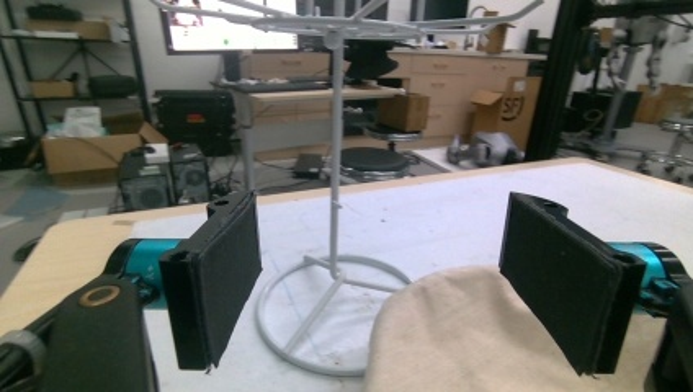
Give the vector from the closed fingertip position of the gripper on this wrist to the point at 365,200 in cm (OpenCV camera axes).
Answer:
(1.8, 0.1, 39.2)

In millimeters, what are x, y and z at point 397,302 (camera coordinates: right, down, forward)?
(30, 62, 202)

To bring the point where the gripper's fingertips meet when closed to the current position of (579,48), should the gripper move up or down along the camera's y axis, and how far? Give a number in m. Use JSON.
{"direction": "up", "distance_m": 0.585}

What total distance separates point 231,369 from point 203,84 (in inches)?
128.59

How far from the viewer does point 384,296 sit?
309 millimetres

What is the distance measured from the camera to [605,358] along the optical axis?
2.71 inches

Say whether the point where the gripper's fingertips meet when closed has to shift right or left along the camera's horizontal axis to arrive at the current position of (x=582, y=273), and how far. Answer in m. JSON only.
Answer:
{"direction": "right", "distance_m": 0.038}

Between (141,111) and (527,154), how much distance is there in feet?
8.945

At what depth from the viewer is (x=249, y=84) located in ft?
5.318

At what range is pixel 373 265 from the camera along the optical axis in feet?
1.147

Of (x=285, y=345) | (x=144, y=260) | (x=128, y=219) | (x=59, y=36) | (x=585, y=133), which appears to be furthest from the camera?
(x=585, y=133)

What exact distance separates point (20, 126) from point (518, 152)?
367.9 cm

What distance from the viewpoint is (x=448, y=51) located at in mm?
3186

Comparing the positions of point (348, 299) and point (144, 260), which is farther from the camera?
point (348, 299)

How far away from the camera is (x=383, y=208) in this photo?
48.3 cm

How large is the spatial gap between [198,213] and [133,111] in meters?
2.788

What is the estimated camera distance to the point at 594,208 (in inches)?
19.56

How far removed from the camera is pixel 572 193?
0.543 meters

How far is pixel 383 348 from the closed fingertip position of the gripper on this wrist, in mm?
97

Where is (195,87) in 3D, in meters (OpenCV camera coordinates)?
(-1.304, -0.936, 3.068)

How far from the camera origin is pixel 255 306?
0.291 meters

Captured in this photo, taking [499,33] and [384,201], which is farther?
[499,33]

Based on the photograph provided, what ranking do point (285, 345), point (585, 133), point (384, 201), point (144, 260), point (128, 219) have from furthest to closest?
point (585, 133) → point (384, 201) → point (128, 219) → point (285, 345) → point (144, 260)

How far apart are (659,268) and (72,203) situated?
2.469 metres

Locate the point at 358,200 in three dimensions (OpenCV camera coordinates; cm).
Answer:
(1.9, 0.8, 50.4)

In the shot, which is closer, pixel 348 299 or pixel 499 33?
pixel 348 299

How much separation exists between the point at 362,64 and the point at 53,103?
7.898 ft
